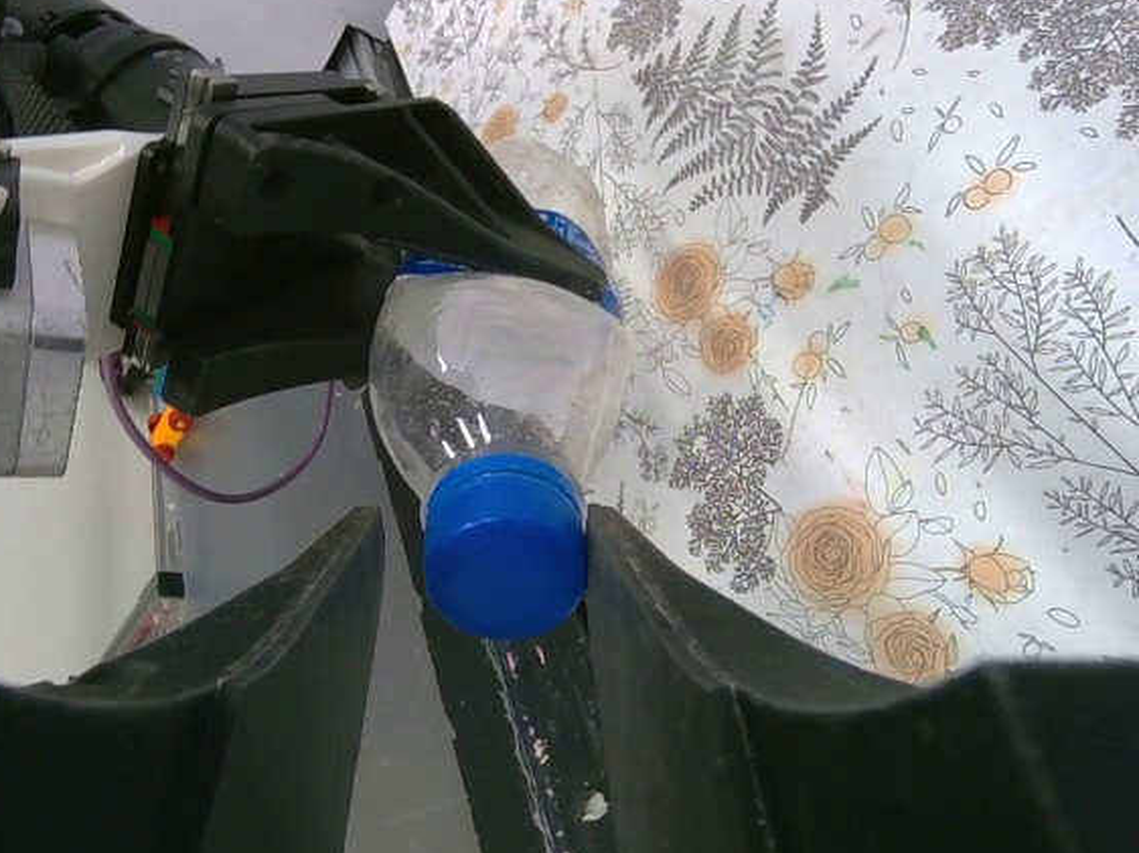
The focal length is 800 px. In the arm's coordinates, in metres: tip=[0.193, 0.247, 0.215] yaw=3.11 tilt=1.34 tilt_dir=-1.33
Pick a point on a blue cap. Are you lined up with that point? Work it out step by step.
Blue cap: pixel (505, 560)
Where the gripper would land if it went straight down: (483, 520)
Error right in the picture: about 0.008 m
Error up in the picture: about -0.009 m
Picture right, in the arm's axes = (cos(yaw), sin(yaw)) = (cos(3.11), sin(3.11)) = (-1.000, 0.032)
Picture up, in the arm's axes = (-sin(yaw), cos(yaw)) = (-0.032, -1.000)
Move = error right * picture right + error up * picture up = 0.008 * (-1.000, 0.032) + (-0.009) * (-0.032, -1.000) = (-0.008, 0.009) m
New position = tip + move = (0.193, 0.247) + (-0.008, 0.009) = (0.185, 0.256) m
Length of the move = sqrt((-0.008)^2 + 0.009^2) = 0.012 m
Lined up (within 0.02 m)? 0.012 < 0.02, so yes
